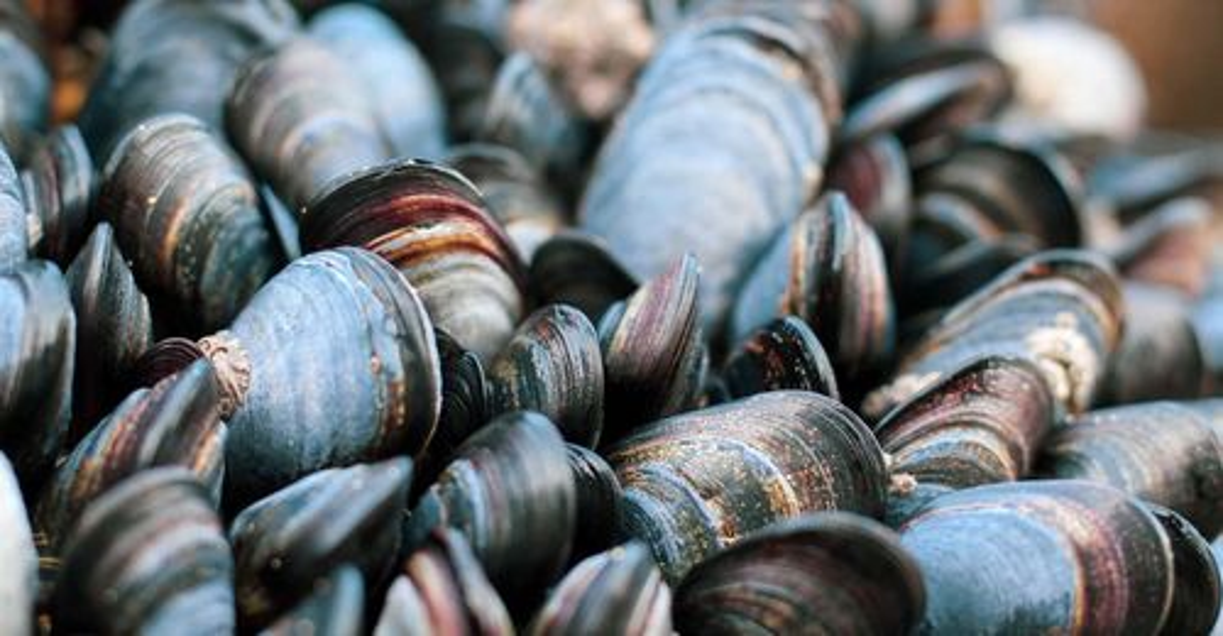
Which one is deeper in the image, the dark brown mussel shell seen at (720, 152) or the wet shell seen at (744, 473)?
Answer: the dark brown mussel shell
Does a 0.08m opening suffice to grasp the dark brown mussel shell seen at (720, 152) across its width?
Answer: yes
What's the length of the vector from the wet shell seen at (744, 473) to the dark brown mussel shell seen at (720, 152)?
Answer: 12.0cm
